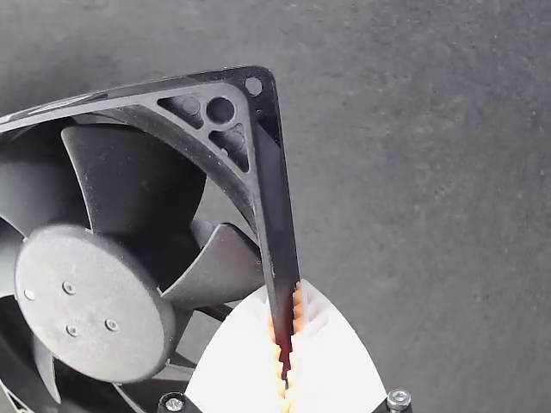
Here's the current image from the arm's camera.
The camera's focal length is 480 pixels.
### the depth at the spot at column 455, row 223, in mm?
Around 215 millimeters.

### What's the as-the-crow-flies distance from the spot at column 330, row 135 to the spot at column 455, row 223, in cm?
Estimated: 7 centimeters.

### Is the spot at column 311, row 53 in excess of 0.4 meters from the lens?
No.

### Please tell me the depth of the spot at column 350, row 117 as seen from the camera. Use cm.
Somewhere near 22 centimeters.

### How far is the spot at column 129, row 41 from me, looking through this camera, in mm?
Around 238 millimeters.

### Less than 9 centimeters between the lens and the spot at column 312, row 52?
No.

